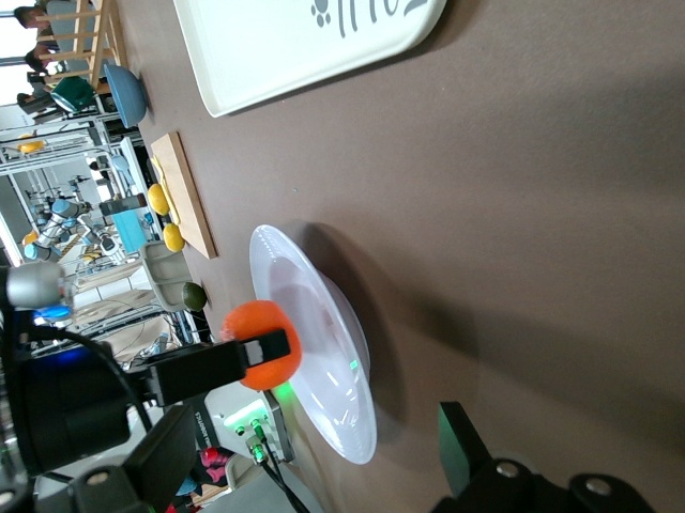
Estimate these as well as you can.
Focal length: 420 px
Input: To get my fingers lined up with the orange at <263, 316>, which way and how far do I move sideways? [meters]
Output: left 0.054
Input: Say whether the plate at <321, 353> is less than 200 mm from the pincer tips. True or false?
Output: False
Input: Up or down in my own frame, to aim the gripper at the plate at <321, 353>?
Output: down
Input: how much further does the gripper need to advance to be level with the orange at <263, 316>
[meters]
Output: 0.175
